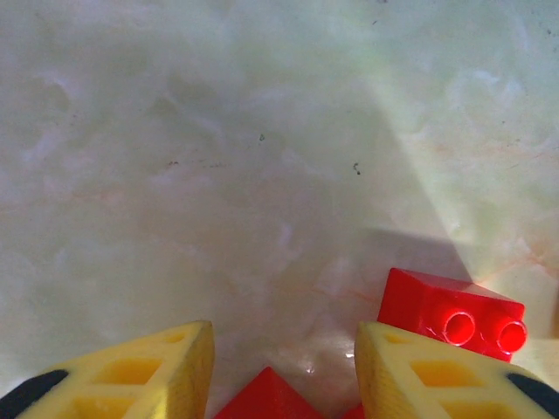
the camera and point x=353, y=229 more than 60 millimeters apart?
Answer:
yes
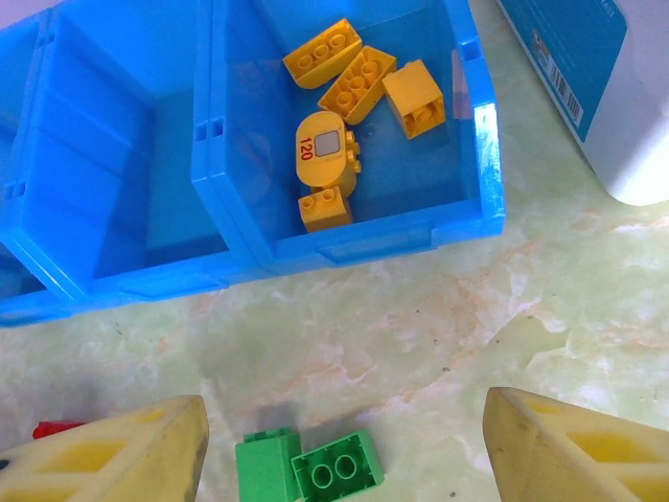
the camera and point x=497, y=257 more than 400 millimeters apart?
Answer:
no
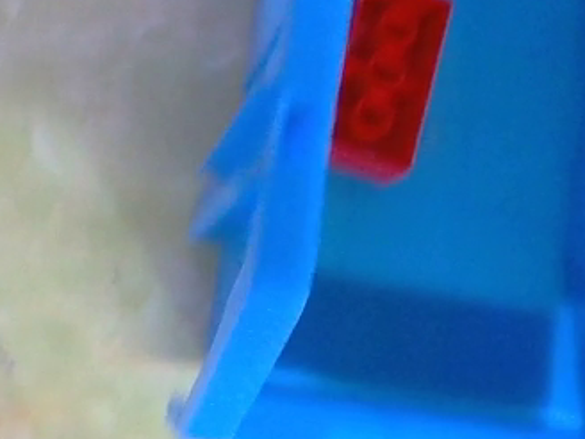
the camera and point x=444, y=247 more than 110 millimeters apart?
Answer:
yes
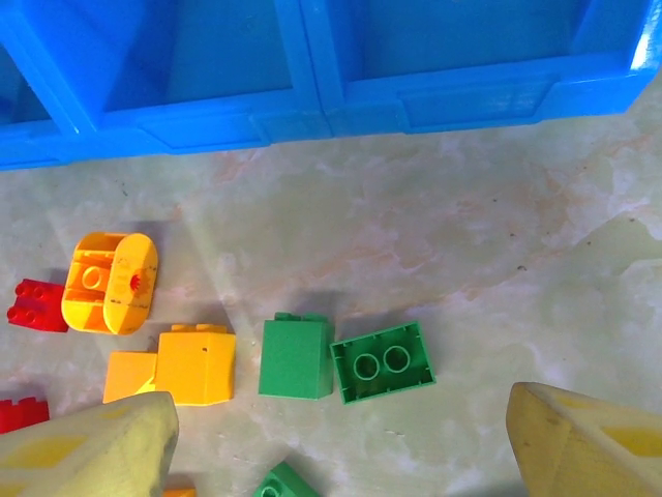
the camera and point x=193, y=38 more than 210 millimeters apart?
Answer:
yes
